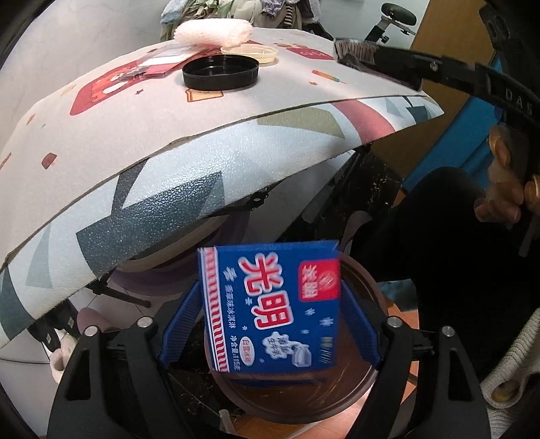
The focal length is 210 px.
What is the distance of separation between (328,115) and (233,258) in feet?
0.581

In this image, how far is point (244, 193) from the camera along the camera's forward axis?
14.6 centimetres

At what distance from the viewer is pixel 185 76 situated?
177 mm

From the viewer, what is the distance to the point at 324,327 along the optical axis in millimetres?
104

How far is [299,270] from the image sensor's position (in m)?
0.108

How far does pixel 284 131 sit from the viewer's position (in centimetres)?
16.8

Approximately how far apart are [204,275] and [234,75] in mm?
197

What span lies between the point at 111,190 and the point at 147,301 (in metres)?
0.507

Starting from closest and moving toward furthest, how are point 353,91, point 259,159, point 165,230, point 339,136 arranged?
1. point 165,230
2. point 259,159
3. point 339,136
4. point 353,91

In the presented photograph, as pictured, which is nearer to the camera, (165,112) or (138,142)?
(138,142)

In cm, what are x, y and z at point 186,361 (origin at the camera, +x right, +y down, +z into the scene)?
(-22.2, 37.2, 44.2)

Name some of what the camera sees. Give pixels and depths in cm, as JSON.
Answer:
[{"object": "bin", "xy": [364, 280], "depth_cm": 27.9}, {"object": "blue carton", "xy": [270, 311], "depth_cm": 10.7}]

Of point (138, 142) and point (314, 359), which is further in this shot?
point (138, 142)

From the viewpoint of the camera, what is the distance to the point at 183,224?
128 mm

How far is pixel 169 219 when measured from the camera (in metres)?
0.125

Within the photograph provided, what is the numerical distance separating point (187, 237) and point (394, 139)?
0.979m

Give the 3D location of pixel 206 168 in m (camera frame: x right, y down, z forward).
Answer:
(-0.045, -0.040, 0.140)

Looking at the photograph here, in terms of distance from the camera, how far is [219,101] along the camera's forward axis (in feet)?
0.579
